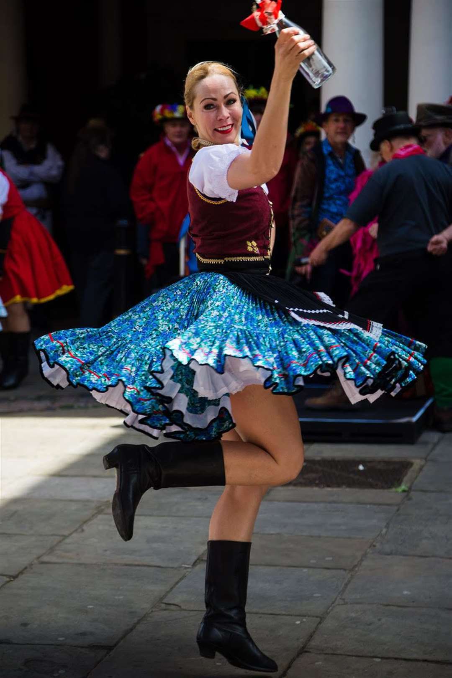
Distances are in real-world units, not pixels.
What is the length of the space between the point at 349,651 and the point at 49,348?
1.31 m

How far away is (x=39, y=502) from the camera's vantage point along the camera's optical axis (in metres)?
9.50

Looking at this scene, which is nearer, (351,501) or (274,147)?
(274,147)

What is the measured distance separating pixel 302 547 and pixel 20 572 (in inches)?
47.1

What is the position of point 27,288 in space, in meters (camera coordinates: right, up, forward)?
(-1.41, 0.36, 14.39)

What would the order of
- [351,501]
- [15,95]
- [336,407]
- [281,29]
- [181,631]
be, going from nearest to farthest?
[281,29], [181,631], [351,501], [336,407], [15,95]

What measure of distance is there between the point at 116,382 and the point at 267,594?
1.87 m

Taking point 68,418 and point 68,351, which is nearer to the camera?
point 68,351

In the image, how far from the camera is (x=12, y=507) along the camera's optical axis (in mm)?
9388

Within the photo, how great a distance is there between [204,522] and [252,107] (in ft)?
22.1

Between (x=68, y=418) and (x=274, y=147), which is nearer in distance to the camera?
(x=274, y=147)

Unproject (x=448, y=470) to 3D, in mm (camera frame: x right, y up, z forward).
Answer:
(1125, -667, 10240)

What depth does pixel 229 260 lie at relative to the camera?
19.5 ft

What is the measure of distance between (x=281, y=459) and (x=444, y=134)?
718cm

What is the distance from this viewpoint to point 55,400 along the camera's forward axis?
47.0 feet

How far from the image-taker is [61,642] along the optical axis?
20.8ft

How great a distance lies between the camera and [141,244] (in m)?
16.4

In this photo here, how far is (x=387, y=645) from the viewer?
6209 mm

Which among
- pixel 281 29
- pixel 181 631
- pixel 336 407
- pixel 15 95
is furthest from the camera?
pixel 15 95

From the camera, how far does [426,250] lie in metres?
11.6

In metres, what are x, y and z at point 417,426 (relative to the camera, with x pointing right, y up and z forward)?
(1.09, -0.50, 11.52)

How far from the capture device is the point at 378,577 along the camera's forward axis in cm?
739

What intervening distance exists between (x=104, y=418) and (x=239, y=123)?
23.6ft
